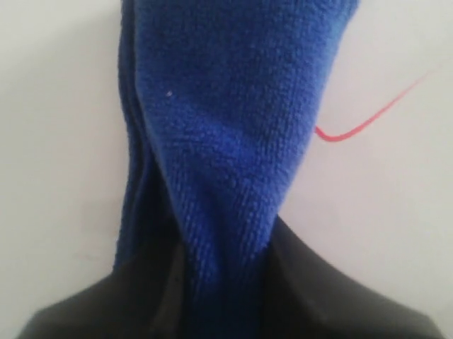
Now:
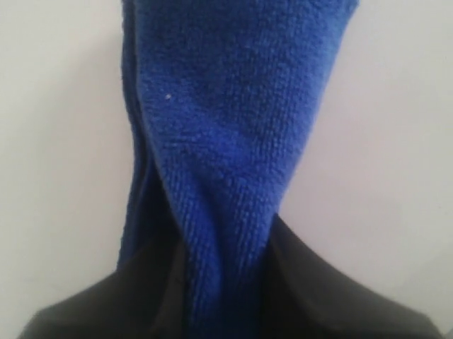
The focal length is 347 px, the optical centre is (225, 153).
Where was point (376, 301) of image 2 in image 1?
on the gripper
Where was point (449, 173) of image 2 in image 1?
out of view
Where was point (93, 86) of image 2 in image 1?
hidden
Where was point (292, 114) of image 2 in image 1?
moved
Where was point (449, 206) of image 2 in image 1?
out of view
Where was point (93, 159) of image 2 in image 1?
hidden
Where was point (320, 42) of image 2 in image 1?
moved
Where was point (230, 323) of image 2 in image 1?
moved
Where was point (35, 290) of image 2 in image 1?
[69, 271]
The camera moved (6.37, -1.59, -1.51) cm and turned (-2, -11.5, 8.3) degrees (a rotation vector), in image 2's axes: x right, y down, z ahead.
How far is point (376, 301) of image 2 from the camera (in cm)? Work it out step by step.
In image 1: it moves with the camera, so can't triangulate
Estimated depth ≈ 6.3 cm
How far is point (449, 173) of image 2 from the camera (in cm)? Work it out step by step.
In image 1: out of view, so can't triangulate
Estimated depth ≈ 13.2 cm
